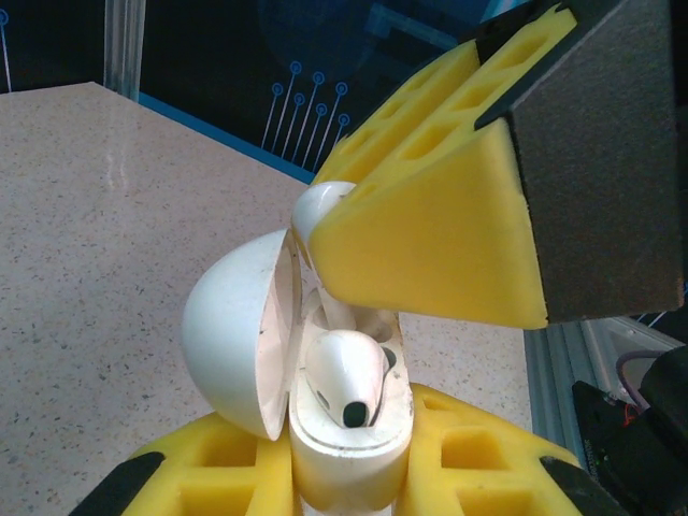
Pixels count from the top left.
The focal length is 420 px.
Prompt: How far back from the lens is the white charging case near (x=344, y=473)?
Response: 60 mm

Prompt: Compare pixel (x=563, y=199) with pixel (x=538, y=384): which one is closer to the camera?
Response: Pixel (x=563, y=199)

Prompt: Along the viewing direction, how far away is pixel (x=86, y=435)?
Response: 245 mm

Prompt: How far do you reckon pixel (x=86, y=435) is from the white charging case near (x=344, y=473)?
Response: 250 mm

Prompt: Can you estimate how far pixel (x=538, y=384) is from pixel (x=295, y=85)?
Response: 502 mm

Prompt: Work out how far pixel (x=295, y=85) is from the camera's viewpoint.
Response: 609 mm

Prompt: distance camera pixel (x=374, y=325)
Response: 83 mm

